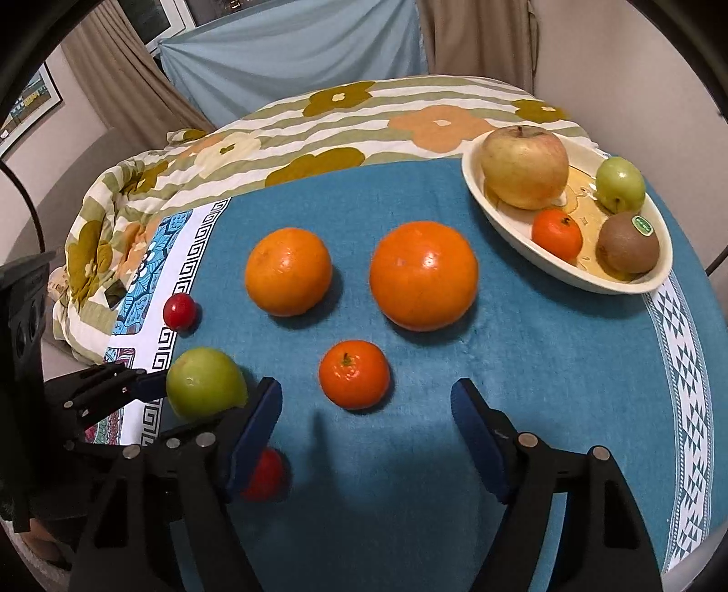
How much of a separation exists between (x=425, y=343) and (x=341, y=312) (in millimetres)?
58

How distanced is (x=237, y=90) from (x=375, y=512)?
1.701 meters

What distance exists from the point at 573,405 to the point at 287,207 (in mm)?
285

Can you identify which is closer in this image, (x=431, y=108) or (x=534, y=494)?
(x=534, y=494)

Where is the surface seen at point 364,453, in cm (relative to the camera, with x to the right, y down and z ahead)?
(-0.1, 7.7, 13.7)

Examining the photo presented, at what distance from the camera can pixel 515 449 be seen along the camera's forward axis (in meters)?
0.064

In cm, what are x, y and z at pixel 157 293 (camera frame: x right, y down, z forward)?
(-22.1, -2.0, 23.5)

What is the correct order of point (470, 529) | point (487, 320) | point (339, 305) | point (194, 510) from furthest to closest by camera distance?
point (339, 305), point (487, 320), point (470, 529), point (194, 510)

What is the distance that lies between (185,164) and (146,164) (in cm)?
40.8

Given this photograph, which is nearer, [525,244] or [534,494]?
[534,494]

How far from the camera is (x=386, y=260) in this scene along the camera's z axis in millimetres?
141

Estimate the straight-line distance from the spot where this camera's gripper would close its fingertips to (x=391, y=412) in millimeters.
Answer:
28

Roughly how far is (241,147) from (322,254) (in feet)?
2.895

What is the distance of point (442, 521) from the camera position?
0.110 m

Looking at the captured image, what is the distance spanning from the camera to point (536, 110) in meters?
0.594

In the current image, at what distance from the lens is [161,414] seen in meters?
0.169

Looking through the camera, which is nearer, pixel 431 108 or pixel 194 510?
pixel 194 510

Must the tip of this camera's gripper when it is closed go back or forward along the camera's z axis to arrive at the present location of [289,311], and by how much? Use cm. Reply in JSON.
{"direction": "forward", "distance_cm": 3.6}

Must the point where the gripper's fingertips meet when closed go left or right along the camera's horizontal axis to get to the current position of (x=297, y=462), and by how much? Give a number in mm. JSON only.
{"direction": "left", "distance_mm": 40}

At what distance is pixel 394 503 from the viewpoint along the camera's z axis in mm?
120

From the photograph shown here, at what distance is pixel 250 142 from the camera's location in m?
0.771

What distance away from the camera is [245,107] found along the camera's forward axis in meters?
1.115

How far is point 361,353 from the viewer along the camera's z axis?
13.5cm

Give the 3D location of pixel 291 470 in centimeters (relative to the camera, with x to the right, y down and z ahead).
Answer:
(-4.2, 9.2, 13.8)

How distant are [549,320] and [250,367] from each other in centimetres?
20.0

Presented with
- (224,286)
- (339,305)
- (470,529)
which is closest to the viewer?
(470,529)

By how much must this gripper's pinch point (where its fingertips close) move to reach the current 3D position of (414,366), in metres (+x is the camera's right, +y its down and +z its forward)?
(0.027, -0.005, 0.027)
